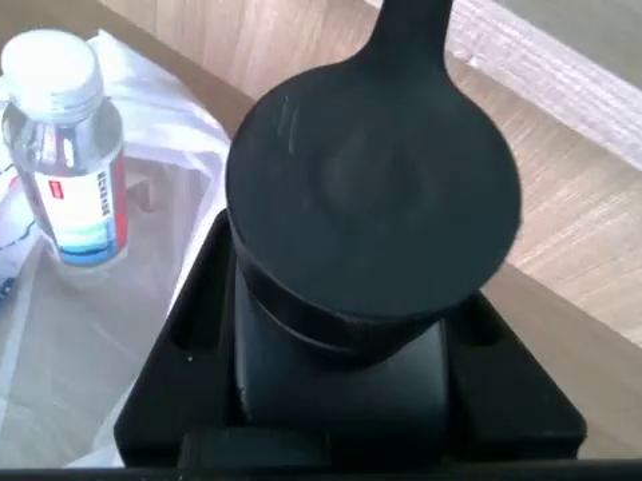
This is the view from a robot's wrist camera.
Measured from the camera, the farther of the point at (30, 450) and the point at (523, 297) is the point at (523, 297).
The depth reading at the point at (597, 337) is 47.2 cm.
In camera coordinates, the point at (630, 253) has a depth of 40.0 cm.
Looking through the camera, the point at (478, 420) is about 7.1 cm away.
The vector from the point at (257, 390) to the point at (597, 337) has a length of 50.1 cm.
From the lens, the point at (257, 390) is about 6.9 cm away.
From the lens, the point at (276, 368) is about 6.9 cm away.
